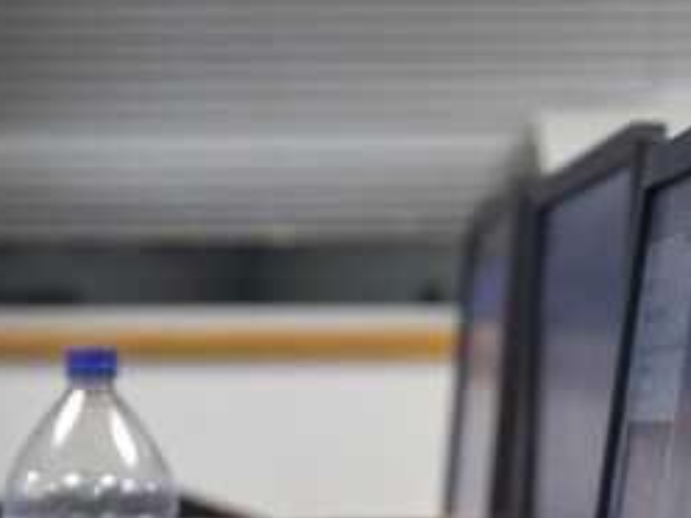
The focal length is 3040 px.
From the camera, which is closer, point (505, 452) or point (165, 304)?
point (505, 452)

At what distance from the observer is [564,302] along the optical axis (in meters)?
1.93

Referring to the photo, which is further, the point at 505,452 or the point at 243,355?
the point at 243,355

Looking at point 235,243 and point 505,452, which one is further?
point 235,243

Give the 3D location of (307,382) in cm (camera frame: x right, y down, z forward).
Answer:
(-5, 16, 398)

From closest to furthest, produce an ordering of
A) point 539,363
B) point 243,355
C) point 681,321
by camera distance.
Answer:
1. point 681,321
2. point 539,363
3. point 243,355

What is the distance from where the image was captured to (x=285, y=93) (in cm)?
398

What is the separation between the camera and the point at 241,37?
3968 mm

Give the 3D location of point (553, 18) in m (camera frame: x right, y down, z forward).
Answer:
(0.26, -0.31, 3.97)

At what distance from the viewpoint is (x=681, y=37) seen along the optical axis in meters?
3.98

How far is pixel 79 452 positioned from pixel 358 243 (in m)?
1.80

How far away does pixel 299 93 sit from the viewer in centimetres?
397

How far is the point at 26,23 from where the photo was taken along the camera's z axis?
3944 mm

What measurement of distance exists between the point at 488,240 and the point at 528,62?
1.39 metres

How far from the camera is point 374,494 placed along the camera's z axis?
397 centimetres

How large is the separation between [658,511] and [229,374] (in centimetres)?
272

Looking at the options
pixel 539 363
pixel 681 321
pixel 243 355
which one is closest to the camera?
pixel 681 321

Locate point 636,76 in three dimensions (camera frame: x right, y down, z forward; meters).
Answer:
(0.37, -0.23, 3.98)

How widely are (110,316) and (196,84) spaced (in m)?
0.32

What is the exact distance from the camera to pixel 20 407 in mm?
3926

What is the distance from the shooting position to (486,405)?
2.40m

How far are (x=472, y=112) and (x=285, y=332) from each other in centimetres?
37

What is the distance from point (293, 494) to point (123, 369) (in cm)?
28
